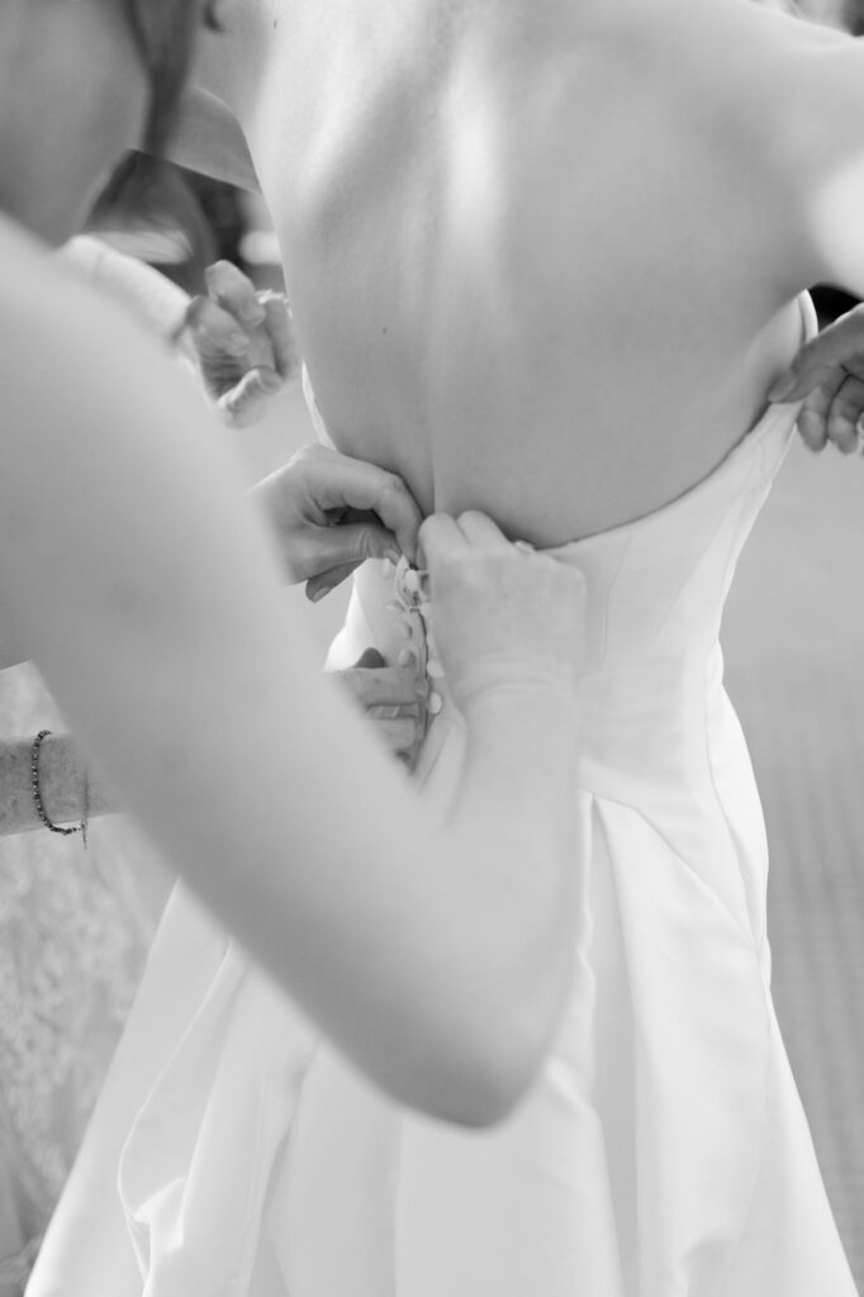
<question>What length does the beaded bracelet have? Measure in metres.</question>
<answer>0.07</answer>
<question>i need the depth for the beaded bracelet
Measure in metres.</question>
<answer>1.26</answer>
